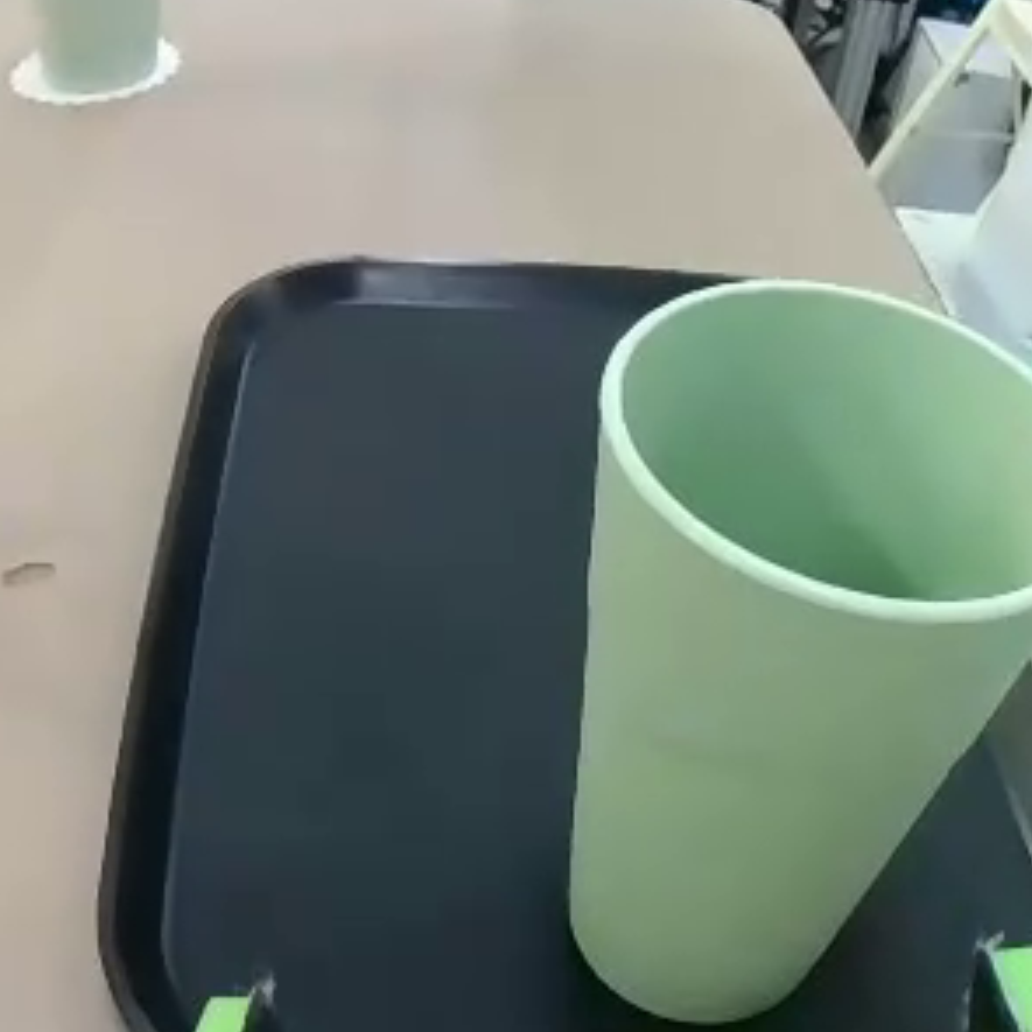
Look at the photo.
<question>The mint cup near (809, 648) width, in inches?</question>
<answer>Roughly 3.0 in.</answer>
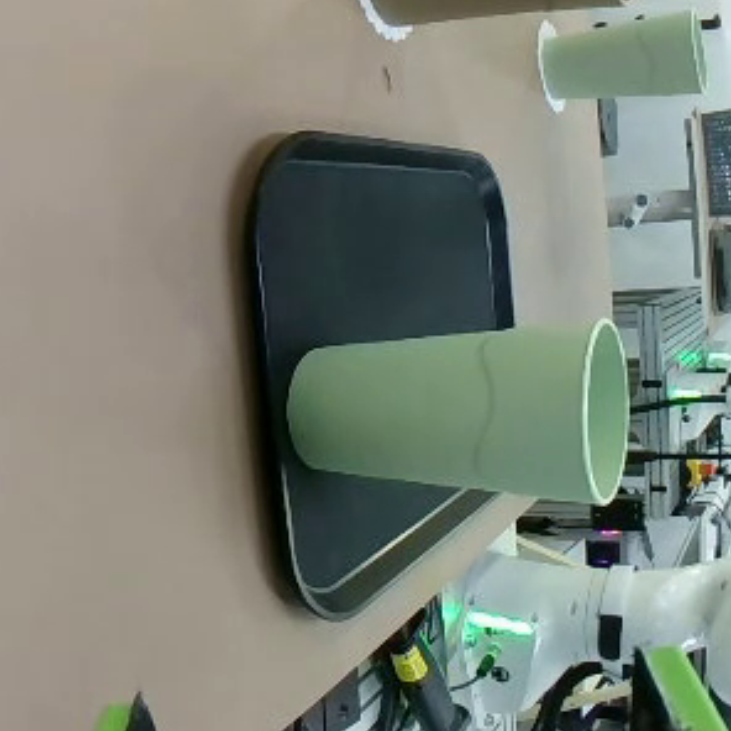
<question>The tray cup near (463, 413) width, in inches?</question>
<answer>Roughly 2.8 in.</answer>
